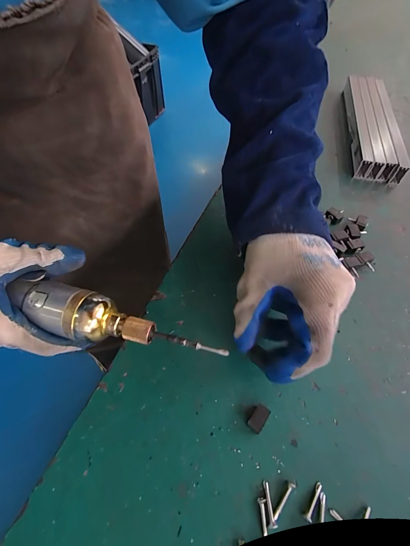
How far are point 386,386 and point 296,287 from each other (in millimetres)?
142

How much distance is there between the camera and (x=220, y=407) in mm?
227

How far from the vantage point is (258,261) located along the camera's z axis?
0.207 meters

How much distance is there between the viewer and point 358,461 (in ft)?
0.683

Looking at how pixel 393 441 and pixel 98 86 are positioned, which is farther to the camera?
pixel 98 86

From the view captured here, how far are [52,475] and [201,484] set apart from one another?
4.27 inches

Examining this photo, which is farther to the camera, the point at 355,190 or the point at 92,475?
the point at 355,190

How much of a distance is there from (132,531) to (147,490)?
2.3 cm

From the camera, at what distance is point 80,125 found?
340 mm

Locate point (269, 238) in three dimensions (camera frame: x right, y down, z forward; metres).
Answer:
(0.048, -0.025, 0.204)

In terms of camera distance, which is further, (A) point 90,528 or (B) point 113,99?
(B) point 113,99

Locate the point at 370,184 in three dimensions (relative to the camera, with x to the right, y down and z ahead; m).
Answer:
(0.235, -0.126, 0.393)

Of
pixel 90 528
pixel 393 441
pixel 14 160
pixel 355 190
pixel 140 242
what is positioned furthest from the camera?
pixel 140 242

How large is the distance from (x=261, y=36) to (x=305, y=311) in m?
0.225

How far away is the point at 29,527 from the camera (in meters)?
0.183

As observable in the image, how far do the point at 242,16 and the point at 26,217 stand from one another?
366 millimetres

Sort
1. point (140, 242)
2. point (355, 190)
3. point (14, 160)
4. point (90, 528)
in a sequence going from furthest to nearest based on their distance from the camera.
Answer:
point (140, 242) > point (355, 190) > point (14, 160) > point (90, 528)

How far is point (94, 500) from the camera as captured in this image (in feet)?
0.631

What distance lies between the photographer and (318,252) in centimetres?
19.2

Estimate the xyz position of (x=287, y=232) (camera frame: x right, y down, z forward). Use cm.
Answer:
(6.0, -2.9, 20.0)

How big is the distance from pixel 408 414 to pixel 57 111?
455mm

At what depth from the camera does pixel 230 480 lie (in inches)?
7.87

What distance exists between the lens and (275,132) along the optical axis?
8.46 inches
